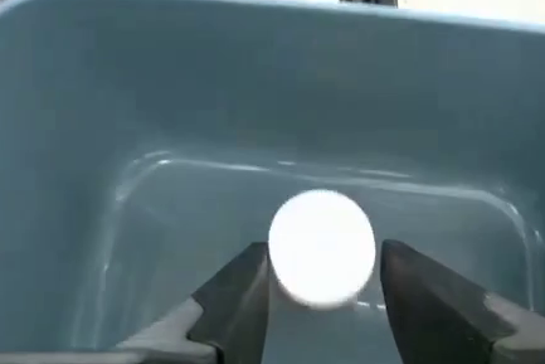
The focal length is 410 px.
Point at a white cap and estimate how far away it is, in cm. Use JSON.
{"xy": [322, 248], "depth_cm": 10.3}
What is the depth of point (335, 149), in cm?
16.2
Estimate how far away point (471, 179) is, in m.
0.164
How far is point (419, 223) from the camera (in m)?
0.164
